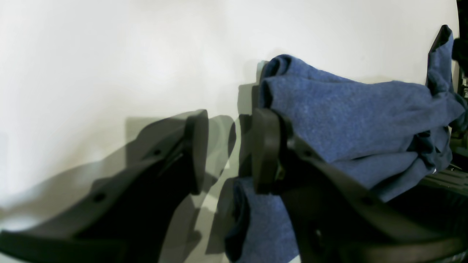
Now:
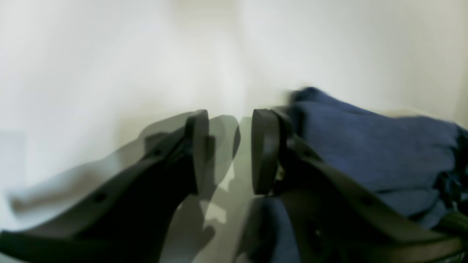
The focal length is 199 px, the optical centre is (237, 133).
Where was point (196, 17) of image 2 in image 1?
out of view
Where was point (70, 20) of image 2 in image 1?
out of view
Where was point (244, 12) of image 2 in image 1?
out of view
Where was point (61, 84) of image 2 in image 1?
out of view
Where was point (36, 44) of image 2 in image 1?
out of view
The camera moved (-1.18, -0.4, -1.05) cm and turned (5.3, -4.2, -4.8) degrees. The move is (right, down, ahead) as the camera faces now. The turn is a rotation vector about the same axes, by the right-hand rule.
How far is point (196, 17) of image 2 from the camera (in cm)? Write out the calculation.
Same point in image 1: out of view, so can't triangulate
Depth by eye ≈ 11.9 cm
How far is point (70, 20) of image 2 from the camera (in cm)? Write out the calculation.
Same point in image 1: out of view, so can't triangulate
Depth by eye ≈ 9.5 cm
